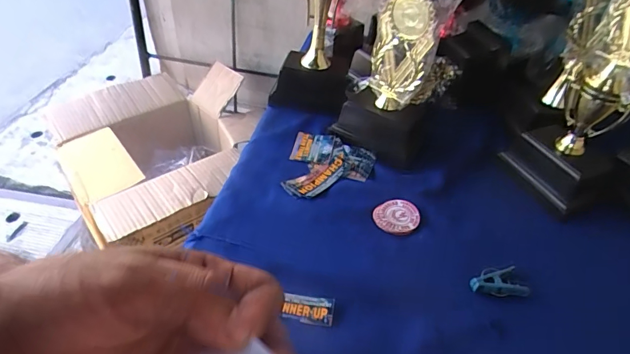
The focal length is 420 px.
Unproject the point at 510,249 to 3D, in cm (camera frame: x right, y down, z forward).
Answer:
(21.0, 7.7, 45.4)

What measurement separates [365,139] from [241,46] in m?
0.526

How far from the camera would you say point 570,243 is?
0.466 meters

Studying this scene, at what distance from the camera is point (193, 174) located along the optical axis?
28.87 inches

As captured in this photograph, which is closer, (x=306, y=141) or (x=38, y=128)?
(x=306, y=141)

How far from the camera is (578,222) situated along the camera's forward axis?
484 mm

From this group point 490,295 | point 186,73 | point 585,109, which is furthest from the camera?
point 186,73

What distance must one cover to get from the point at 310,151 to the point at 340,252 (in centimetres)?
17.0

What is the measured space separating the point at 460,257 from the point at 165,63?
0.825 metres

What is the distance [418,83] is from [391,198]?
0.463ft

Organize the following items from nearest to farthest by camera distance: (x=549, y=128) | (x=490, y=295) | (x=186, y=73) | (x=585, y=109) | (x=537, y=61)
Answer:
(x=490, y=295), (x=585, y=109), (x=549, y=128), (x=537, y=61), (x=186, y=73)

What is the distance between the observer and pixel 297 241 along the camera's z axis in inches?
17.53

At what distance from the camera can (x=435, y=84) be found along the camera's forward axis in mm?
639

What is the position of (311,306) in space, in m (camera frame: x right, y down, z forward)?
(-0.004, 0.120, 0.392)

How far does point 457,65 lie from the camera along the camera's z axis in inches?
24.67

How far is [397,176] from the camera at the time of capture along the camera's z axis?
53.5 centimetres

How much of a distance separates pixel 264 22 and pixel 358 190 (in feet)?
1.799

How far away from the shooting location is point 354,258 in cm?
43.7

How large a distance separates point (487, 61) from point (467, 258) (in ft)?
1.035

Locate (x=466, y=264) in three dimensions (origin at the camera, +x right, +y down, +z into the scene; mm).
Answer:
(157, 91, 438)

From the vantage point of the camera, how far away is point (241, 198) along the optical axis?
48.8cm

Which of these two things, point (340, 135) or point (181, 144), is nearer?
point (340, 135)

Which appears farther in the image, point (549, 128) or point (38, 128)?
point (38, 128)
